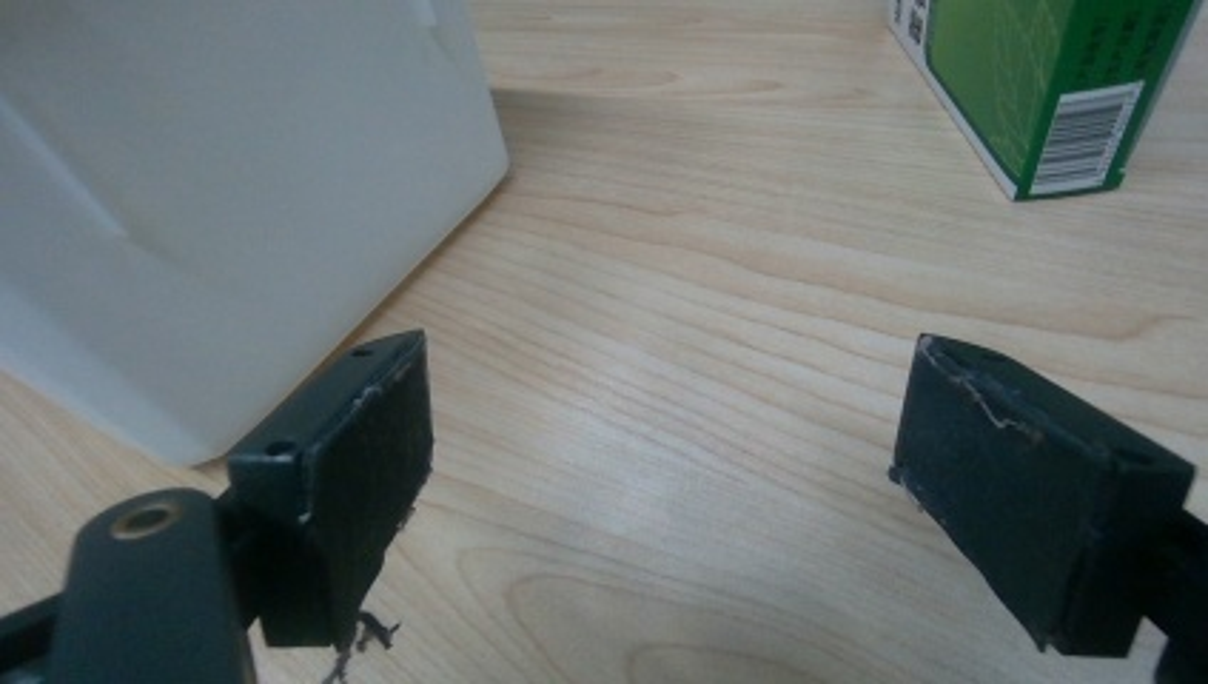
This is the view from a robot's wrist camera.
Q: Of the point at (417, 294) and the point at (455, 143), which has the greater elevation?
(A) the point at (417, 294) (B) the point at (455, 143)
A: B
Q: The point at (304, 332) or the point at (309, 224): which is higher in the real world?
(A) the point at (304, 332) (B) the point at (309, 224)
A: B
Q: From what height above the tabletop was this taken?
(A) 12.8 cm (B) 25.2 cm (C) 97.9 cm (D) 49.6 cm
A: A
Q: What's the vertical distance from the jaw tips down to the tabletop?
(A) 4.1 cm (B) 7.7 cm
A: A
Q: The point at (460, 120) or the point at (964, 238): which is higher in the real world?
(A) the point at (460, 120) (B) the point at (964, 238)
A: A
